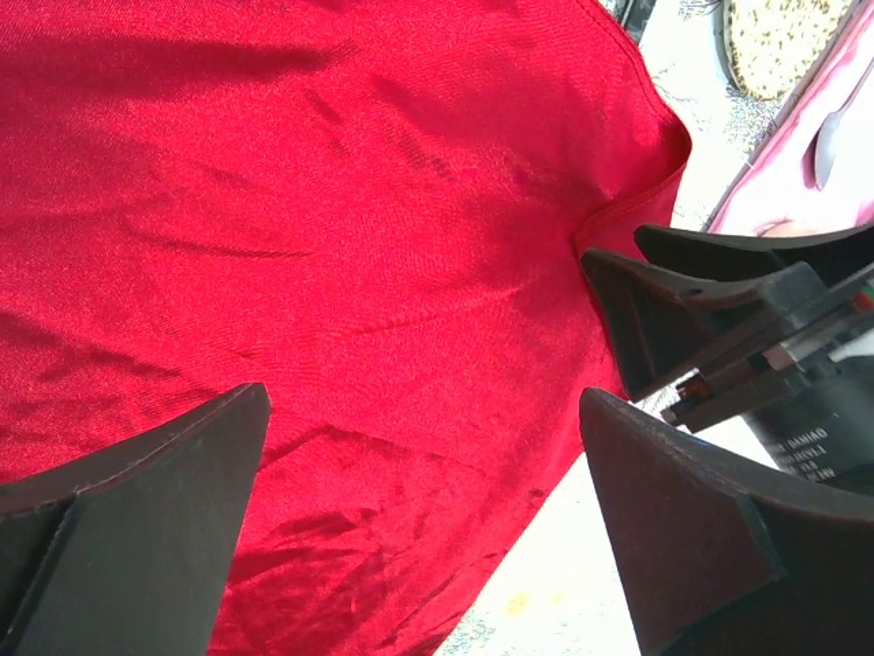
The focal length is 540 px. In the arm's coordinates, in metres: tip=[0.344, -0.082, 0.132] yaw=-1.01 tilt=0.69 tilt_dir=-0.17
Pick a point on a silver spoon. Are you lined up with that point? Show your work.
Silver spoon: at (829, 133)
Where the gripper would land if lowered straight down: (303, 289)
Error right in the image ≈ 0.354 m
Error up in the image ≈ 0.064 m
Image right, in the arm's axes = (cos(yaw), sin(yaw)) = (cos(-1.01), sin(-1.01)) = (0.532, -0.847)
Image up, in the arm's axes = (-sin(yaw), cos(yaw)) = (0.847, 0.532)
Move = error right × image right + error up × image up = 0.354 × (0.532, -0.847) + 0.064 × (0.847, 0.532) = (0.243, -0.266) m
Target = tip + move = (0.344, -0.082) + (0.243, -0.266) = (0.587, -0.348) m
Distance to move = √(0.243² + (-0.266)²) = 0.360 m
Lined up (within 0.02 m)? 0.360 ≥ 0.02, so no
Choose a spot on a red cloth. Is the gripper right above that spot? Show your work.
Red cloth: at (329, 201)
Where the gripper would land if lowered straight down: (303, 289)
Error right in the image ≈ 0.014 m
Error up in the image ≈ 0.038 m
Image right, in the arm's axes = (cos(yaw), sin(yaw)) = (cos(-1.01), sin(-1.01)) = (0.532, -0.847)
Image up, in the arm's axes = (-sin(yaw), cos(yaw)) = (0.847, 0.532)
Move = error right × image right + error up × image up = 0.014 × (0.532, -0.847) + 0.038 × (0.847, 0.532) = (0.040, 0.008) m
Target = tip + move = (0.344, -0.082) + (0.040, 0.008) = (0.384, -0.074) m
Distance to move = √(0.040² + 0.008²) = 0.041 m
Lined up (within 0.02 m)? 0.041 ≥ 0.02, so no
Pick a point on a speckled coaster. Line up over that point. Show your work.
Speckled coaster: at (774, 37)
Where the gripper would land if lowered straight down: (303, 289)
Error right in the image ≈ 0.278 m
Error up in the image ≈ 0.116 m
Image right, in the arm's axes = (cos(yaw), sin(yaw)) = (cos(-1.01), sin(-1.01)) = (0.532, -0.847)
Image up, in the arm's axes = (-sin(yaw), cos(yaw)) = (0.847, 0.532)
Move = error right × image right + error up × image up = 0.278 × (0.532, -0.847) + 0.116 × (0.847, 0.532) = (0.246, -0.174) m
Target = tip + move = (0.344, -0.082) + (0.246, -0.174) = (0.590, -0.256) m
Distance to move = √(0.246² + (-0.174)²) = 0.301 m
Lined up before the move (within 0.02 m)? 0.301 ≥ 0.02, so no
